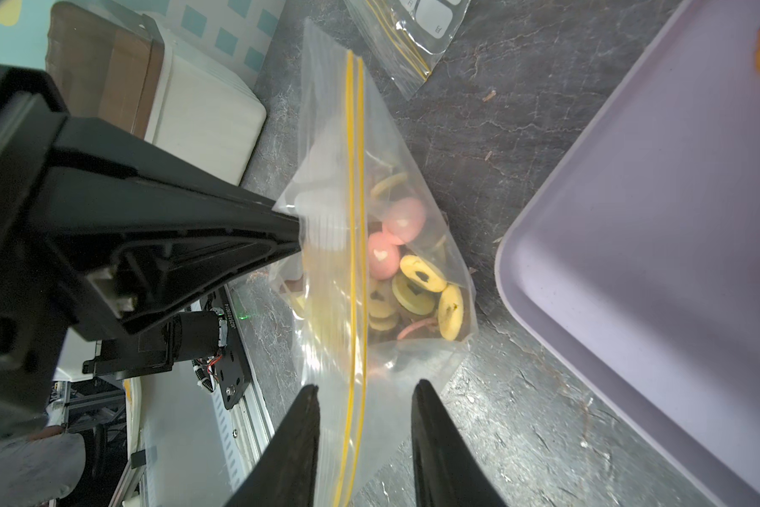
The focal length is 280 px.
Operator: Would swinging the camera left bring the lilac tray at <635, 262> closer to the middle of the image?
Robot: no
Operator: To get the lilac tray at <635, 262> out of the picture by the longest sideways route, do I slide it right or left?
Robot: left
